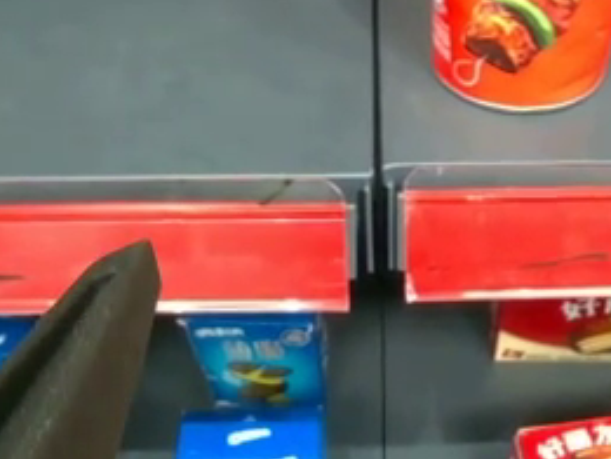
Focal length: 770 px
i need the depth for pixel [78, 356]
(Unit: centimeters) Pixel [78, 356] sits about 9.8 cm away.
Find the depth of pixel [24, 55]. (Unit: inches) That's 13.1 in.
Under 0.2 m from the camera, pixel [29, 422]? Yes
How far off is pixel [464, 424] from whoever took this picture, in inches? That's 25.0 in.
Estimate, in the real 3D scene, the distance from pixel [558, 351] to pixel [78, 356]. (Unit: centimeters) About 60.2 cm apart.
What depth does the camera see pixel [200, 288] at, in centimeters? I'd estimate 29.6 cm.
